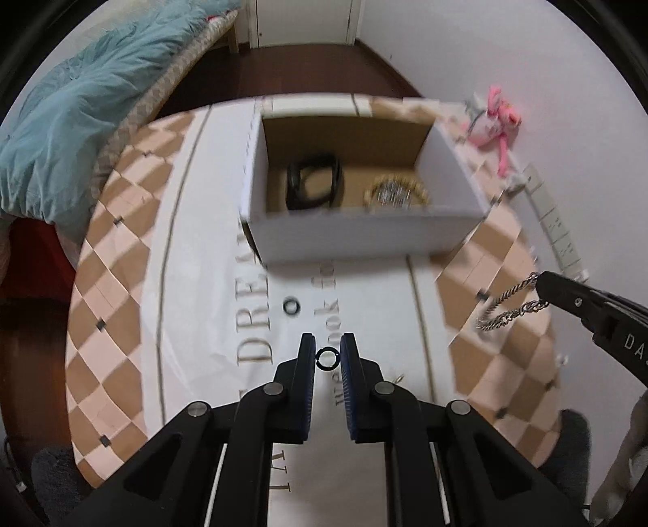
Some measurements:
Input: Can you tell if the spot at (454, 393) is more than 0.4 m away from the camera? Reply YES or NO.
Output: NO
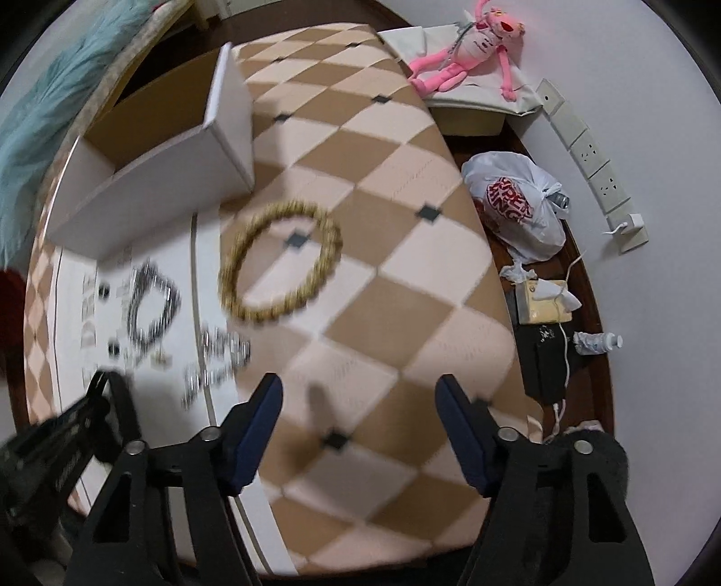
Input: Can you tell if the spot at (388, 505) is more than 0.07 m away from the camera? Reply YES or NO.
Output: YES
